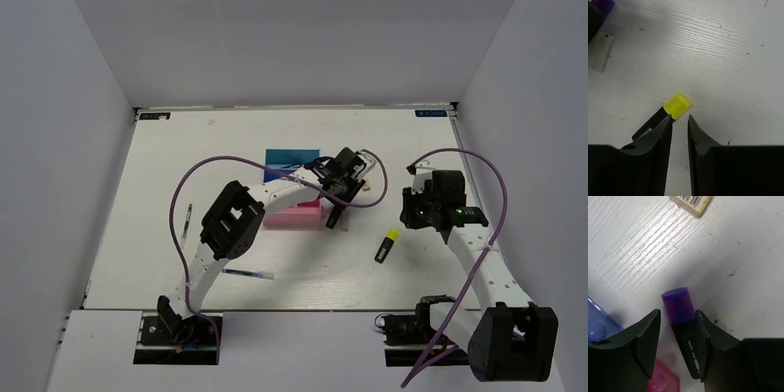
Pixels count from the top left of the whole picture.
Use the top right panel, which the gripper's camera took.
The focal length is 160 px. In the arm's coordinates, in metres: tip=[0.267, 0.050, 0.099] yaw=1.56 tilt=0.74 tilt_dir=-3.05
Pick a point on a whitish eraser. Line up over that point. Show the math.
Whitish eraser: at (601, 57)
Spot straight below the gripper: (686, 104)
Offset right in the picture ≈ -0.123 m
Offset up in the picture ≈ 0.065 m
Picture right, in the arm's axes = (cos(yaw), sin(yaw)) = (cos(1.56), sin(1.56)) = (0.011, 1.000)
Picture up, in the arm's axes = (-sin(yaw), cos(yaw)) = (-1.000, 0.011)
Move = offset right × picture right + offset up × picture up = -0.123 × (0.011, 1.000) + 0.065 × (-1.000, 0.011) = (-0.066, -0.122) m
Goal = tip + move = (0.267, 0.050) + (-0.066, -0.122) = (0.201, -0.072) m
Length of the move = √((-0.066)² + (-0.122)²) = 0.139 m
Lined up already (within 0.02 m)? 0.139 ≥ 0.02, so no
